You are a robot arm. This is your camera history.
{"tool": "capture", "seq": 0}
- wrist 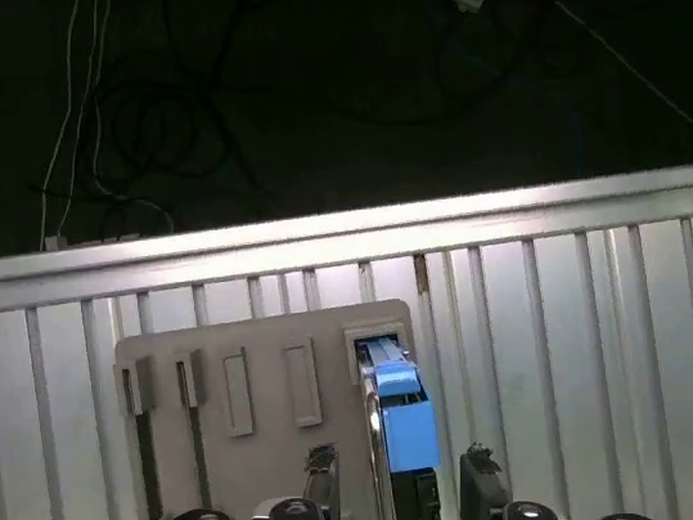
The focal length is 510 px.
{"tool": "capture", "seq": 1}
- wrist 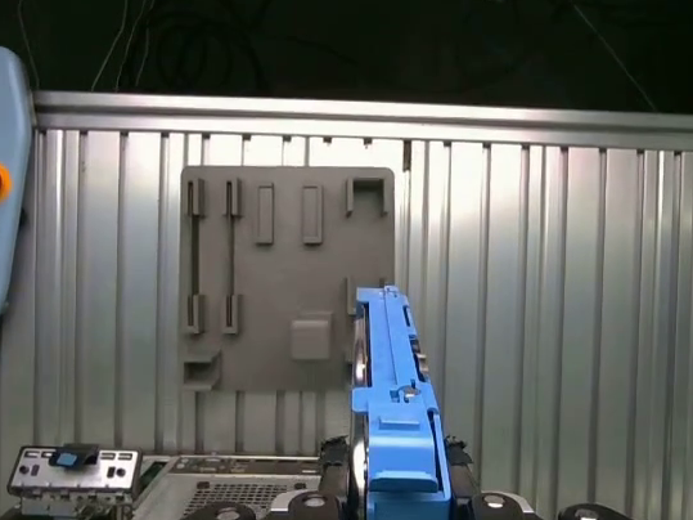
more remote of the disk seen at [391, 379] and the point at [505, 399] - the point at [505, 399]
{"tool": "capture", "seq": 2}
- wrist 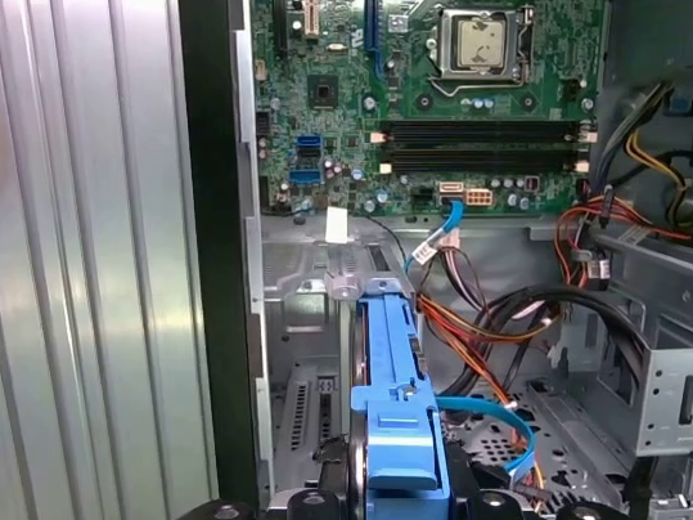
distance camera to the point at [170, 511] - 45.0 centimeters
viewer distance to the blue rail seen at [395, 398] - 14.7 centimeters
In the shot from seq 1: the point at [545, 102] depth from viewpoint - 131.9 centimeters
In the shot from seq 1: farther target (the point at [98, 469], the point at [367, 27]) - the point at [367, 27]
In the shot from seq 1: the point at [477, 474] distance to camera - 50.3 centimeters
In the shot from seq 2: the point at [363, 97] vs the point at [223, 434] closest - the point at [223, 434]
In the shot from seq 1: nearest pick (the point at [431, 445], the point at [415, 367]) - the point at [431, 445]
